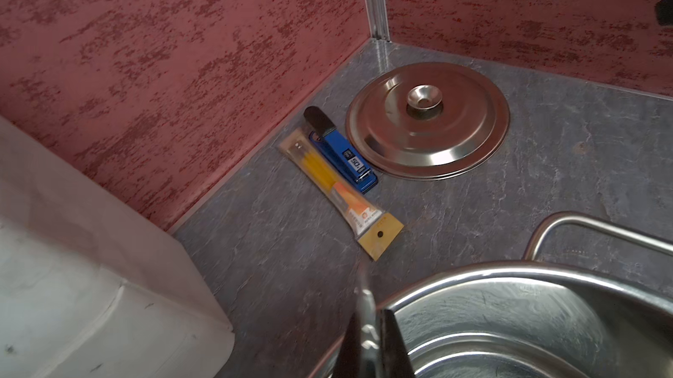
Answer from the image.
The round steel lid measures 0.259 m across.
